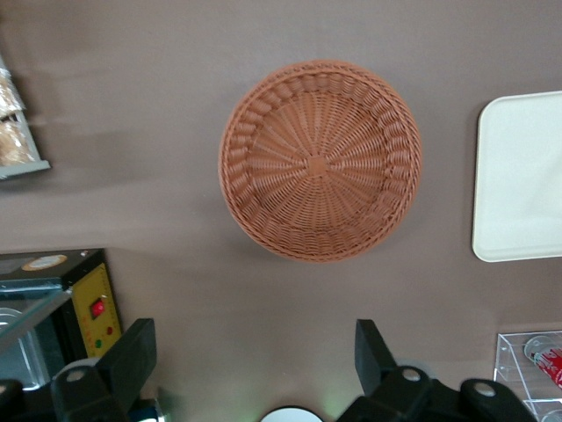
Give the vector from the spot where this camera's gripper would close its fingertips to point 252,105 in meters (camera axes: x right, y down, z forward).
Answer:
(-0.032, -0.208, 0.319)

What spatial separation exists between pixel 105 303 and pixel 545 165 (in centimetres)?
76.1

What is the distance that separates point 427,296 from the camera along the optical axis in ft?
1.99

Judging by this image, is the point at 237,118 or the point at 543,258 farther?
the point at 543,258

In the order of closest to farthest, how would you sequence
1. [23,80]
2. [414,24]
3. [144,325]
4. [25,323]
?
[144,325] < [25,323] < [414,24] < [23,80]

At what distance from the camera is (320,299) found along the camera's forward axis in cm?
61.6

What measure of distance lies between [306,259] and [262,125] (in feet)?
0.72

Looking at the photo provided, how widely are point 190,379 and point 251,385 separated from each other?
12.1 cm

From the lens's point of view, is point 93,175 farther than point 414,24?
Yes

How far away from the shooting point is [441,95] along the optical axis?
0.51 meters

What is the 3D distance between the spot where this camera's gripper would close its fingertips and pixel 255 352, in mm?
532

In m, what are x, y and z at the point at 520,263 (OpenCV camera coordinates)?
(0.408, 0.082, 0.583)

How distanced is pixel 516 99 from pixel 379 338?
54.0 centimetres

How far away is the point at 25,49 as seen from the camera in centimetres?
51.7

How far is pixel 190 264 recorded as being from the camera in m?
0.60

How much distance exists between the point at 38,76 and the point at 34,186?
0.18 m

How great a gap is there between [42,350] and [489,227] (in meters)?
0.72

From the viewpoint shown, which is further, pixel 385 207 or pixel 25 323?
pixel 385 207

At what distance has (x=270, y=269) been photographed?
60.3 centimetres

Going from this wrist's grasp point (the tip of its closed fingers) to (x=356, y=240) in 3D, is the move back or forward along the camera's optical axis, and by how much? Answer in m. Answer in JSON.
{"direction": "forward", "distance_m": 0.377}

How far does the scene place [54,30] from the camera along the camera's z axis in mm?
509

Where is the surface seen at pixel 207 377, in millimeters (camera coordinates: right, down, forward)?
(-150, 321, 671)

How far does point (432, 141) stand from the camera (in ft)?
1.75

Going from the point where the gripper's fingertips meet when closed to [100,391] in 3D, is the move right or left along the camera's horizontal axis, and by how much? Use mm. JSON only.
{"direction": "left", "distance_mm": 41}

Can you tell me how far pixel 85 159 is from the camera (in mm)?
560

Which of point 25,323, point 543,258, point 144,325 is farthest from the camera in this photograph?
point 543,258

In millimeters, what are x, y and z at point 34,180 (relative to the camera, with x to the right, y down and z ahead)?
(-421, -59, 573)
